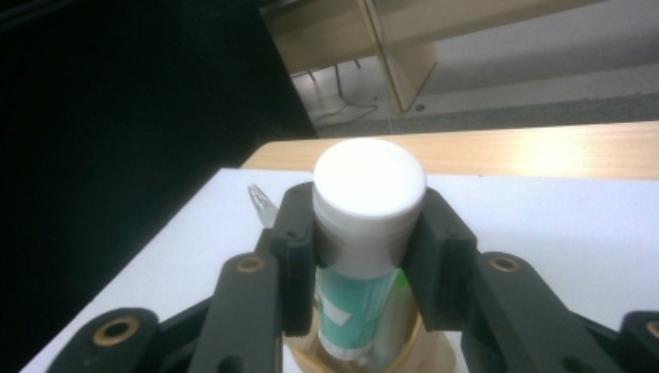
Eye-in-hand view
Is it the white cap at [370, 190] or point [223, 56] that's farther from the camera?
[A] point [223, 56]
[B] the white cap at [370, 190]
A

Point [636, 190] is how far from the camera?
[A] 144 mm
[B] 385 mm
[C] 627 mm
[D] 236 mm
D

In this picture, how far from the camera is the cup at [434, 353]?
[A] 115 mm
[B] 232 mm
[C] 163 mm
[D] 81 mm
C

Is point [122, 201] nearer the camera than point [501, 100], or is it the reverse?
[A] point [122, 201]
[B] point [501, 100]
A

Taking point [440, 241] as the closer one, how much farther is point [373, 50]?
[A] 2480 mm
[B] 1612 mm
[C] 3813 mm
B

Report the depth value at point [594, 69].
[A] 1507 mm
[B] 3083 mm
A

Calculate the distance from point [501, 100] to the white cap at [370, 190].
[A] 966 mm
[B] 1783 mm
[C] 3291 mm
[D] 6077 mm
B

